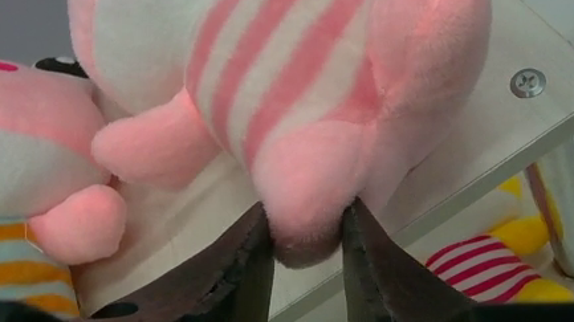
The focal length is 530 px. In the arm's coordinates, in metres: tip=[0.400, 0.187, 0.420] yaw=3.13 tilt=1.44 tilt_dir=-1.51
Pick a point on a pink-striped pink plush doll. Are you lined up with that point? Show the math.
Pink-striped pink plush doll: at (227, 21)
Spot straight below the gripper: (307, 213)
Offset right in the image: about -0.017 m
Offset up in the image: about 0.061 m
Image right, in the arm's axes = (cos(yaw), sin(yaw)) = (cos(3.13), sin(3.13)) = (-1.000, 0.012)
Image up, in the arm's axes = (-sin(yaw), cos(yaw)) = (-0.012, -1.000)
Move = offset right * image right + offset up * image up = -0.017 * (-1.000, 0.012) + 0.061 * (-0.012, -1.000) = (0.016, -0.061) m
Goal = tip + move = (0.400, 0.187) + (0.016, -0.061) = (0.416, 0.126) m
Length of the move = sqrt(0.016^2 + (-0.061)^2) = 0.063 m
Lined up (within 0.02 m)? 0.063 >= 0.02, so no
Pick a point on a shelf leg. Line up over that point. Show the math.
Shelf leg: at (554, 175)
Spot straight below the gripper: (307, 213)
Offset right in the image: about 0.060 m
Offset up in the image: about 0.048 m
Image right, in the arm's axes = (cos(yaw), sin(yaw)) = (cos(3.13), sin(3.13)) = (-1.000, 0.012)
Image up, in the arm's axes = (-sin(yaw), cos(yaw)) = (-0.012, -1.000)
Move = offset right * image right + offset up * image up = 0.060 * (-1.000, 0.012) + 0.048 * (-0.012, -1.000) = (-0.061, -0.047) m
Goal = tip + move = (0.400, 0.187) + (-0.061, -0.047) = (0.339, 0.140) m
Length of the move = sqrt((-0.061)^2 + (-0.047)^2) = 0.077 m
Lined up before the move (within 0.02 m)? 0.077 >= 0.02, so no
